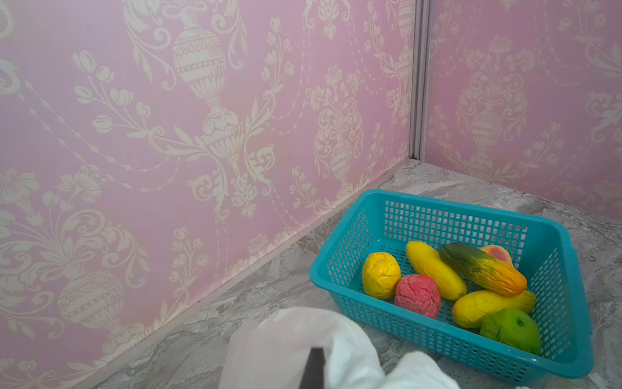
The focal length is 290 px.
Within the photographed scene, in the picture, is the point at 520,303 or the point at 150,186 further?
the point at 150,186

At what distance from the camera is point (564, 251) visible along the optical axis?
414 mm

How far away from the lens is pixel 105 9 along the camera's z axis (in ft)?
1.31

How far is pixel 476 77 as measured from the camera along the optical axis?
2.461ft

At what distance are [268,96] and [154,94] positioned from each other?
202mm

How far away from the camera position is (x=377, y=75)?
769 mm

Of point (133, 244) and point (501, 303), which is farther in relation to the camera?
point (133, 244)

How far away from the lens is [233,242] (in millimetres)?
638

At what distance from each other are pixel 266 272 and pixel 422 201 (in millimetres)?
361

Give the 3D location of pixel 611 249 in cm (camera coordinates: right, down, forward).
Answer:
(58.9, 10.1, 52.6)

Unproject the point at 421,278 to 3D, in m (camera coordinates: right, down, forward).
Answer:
(0.186, 0.131, 0.474)

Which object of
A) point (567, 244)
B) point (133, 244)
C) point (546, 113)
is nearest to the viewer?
point (567, 244)

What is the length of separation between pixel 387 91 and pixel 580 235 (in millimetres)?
554

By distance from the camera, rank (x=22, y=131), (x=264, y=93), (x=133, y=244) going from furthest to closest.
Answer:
(x=264, y=93) > (x=133, y=244) > (x=22, y=131)

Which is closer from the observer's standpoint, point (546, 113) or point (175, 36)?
point (175, 36)

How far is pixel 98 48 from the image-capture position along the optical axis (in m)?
0.41

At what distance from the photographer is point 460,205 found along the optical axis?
21.64 inches

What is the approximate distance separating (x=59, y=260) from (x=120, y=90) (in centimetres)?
25.0

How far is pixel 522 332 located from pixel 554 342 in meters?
0.04

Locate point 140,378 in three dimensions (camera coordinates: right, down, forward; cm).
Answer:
(-27.6, 28.1, 49.1)

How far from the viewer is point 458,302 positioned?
462 millimetres

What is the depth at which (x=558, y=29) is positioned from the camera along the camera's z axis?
0.59 metres

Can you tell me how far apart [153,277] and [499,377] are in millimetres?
579
